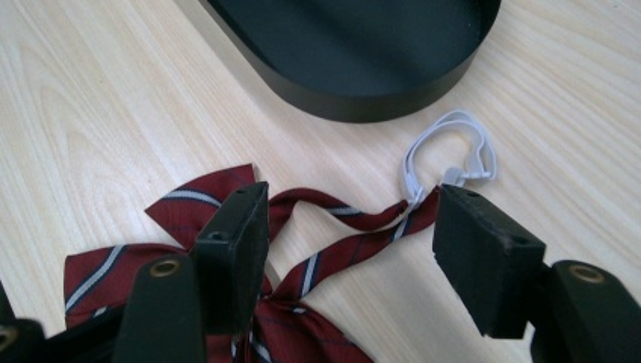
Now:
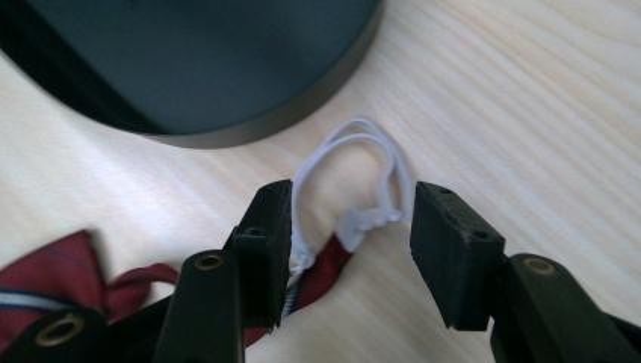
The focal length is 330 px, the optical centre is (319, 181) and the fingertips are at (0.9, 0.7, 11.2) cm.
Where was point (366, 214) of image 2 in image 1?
[464, 171]
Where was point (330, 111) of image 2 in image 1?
[435, 108]
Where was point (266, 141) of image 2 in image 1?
[388, 122]
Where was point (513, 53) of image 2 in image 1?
[567, 86]
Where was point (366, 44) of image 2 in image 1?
[465, 66]
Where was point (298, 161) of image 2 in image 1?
[411, 137]
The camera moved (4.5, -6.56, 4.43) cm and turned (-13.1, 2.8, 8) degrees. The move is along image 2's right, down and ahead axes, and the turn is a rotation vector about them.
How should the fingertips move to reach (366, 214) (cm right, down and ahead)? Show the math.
In image 1: (464, 171)
Lens distortion: small
Without the rotation = (464, 171) rotated by (13.1, -2.8, -8) degrees = (442, 75)
Parallax in y = 75 − 214 = -139 px
Pixels from centre = 75 − 181 = -106 px
Depth = (focal length × move down − pixels from centre × move ahead) ÷ parallax = (330 × (-6.56) − (-106) × 4.43) ÷ (-139) = (-2164.8 − (-469.58)) ÷ (-139) = -1695.22 ÷ (-139) = 12.2 cm
Right of the camera = (x − centre x) × depth ÷ focal length = (366 − 319) × 12.2 ÷ 330 = 1.7 cm
Down from the camera = (y − centre y) × depth ÷ focal length = (214 − 181) × 12.2 ÷ 330 = 1.2 cm
From the fingertips = (right, down, depth) − fingertips = (1.7, 1.2, 12.2) − (0.9, 0.7, 11.2) = (0.8, 0.5, 1.0) cm
Would closing now pinch that exact spot? maybe
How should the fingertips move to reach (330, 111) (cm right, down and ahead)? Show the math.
In image 1: (435, 108)
Lens distortion: small
Without the rotation = (435, 108) rotated by (13.1, -2.8, -8) degrees = (409, 9)
Parallax in y = 9 − 111 = -102 px
Pixels from centre = 9 − 181 = -172 px
Depth = (focal length × move down − pixels from centre × move ahead) ÷ parallax = (330 × (-6.56) − (-172) × 4.43) ÷ (-102) = (-2164.8 − (-761.96)) ÷ (-102) = -1402.84 ÷ (-102) = 13.8 cm
Right of the camera = (x − centre x) × depth ÷ focal length = (330 − 319) × 13.8 ÷ 330 = 0.5 cm
Down from the camera = (y − centre y) × depth ÷ focal length = (111 − 181) × 13.8 ÷ 330 = -2.9 cm
From the fingertips = (right, down, depth) − fingertips = (0.5, -2.9, 13.8) − (0.9, 0.7, 11.2) = (-0.4, -3.6, 2.6) cm
Would closing now pinch that exact spot? no
